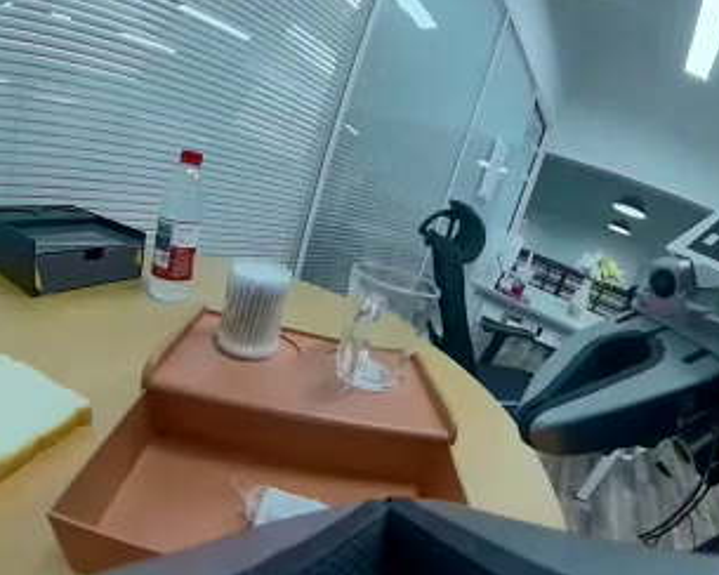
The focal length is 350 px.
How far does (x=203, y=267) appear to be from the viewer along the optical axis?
0.747m

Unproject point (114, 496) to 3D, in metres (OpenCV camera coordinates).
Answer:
(-0.166, 0.135, 0.187)

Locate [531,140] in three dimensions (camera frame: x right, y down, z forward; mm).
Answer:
(1652, -1466, 3134)

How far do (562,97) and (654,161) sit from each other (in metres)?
1.162

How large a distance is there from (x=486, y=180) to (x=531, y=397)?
269.4 centimetres

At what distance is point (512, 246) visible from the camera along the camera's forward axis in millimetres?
1644

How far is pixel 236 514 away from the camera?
20.9 cm

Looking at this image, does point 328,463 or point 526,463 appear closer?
point 328,463

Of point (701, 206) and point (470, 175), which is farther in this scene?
point (701, 206)

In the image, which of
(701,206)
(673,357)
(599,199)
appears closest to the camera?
(673,357)

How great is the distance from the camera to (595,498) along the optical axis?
128.6cm

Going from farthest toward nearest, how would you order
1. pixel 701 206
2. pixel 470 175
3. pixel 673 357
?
pixel 701 206 → pixel 470 175 → pixel 673 357

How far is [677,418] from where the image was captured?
125 mm

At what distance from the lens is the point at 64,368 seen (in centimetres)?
29.9

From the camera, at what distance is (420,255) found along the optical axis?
2.150 m

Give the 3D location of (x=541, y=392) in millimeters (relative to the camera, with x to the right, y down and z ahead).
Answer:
(96, 55, 169)

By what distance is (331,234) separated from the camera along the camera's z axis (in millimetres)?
1447

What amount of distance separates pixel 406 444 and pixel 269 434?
0.107 m

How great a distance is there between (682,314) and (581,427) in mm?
91

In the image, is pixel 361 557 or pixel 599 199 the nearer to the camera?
pixel 361 557

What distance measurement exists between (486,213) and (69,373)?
2.947 m

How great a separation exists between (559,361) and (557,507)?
0.231m

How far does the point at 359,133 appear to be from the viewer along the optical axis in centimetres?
134.4
